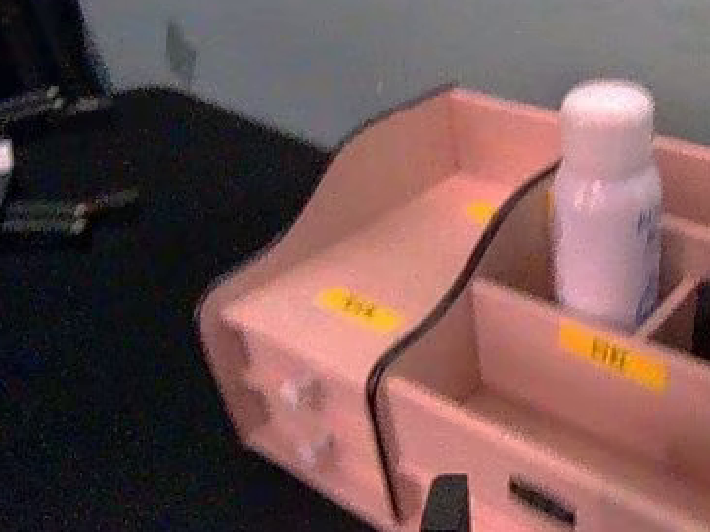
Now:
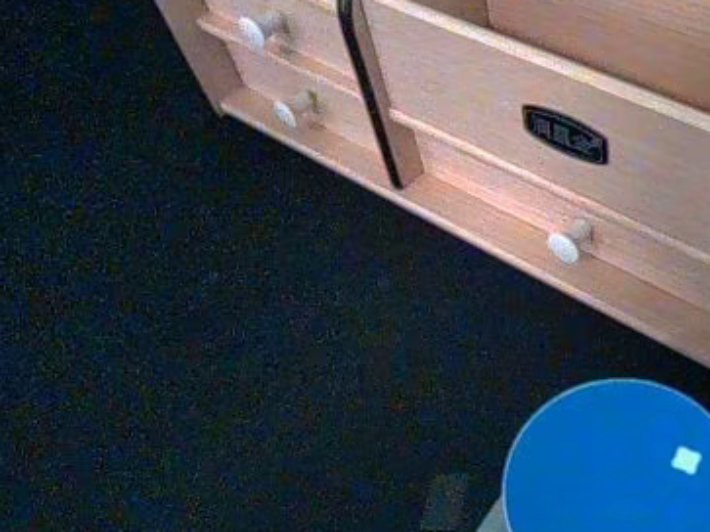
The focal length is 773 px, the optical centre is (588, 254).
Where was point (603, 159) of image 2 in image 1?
[572, 523]
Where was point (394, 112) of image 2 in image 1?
[402, 467]
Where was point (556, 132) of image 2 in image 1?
[536, 499]
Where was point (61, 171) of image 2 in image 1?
[102, 500]
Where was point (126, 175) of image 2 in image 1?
[160, 504]
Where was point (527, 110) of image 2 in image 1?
[513, 480]
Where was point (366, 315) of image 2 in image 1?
out of view
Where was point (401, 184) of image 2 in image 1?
[402, 521]
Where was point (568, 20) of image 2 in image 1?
[546, 389]
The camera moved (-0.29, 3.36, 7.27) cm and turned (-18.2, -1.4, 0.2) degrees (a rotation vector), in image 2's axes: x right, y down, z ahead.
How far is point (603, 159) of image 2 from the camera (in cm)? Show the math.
Match in image 1: (572, 523)
Lens distortion: small
With the camera's turn undone = (572, 523) rotated by (18.2, 1.4, -0.2) degrees = (592, 267)
Disparity in y = 267 - 159 = 108 px
Pixels from centre = 267 - 254 = 13 px
Depth = (focal length · move down - pixels from centre · move ahead) / disparity = (773 · 3.36 - 13 · 7.27) / 108 = (2597.28 - 94.51) / 108 = 2502.77 / 108 = 23.2 cm
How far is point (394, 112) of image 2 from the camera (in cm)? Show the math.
Match in image 1: (402, 467)
Lens distortion: small
With the camera's turn undone = (402, 467) rotated by (18.2, 1.4, -0.2) degrees = (428, 216)
Disparity in y = 216 - 112 = 104 px
Pixels from centre = 216 - 254 = -38 px
Depth = (focal length · move down - pixels from centre · move ahead) / disparity = (773 · 3.36 - (-38) · 7.27) / 104 = (2597.28 - (-276.26)) / 104 = 2873.54 / 104 = 27.6 cm
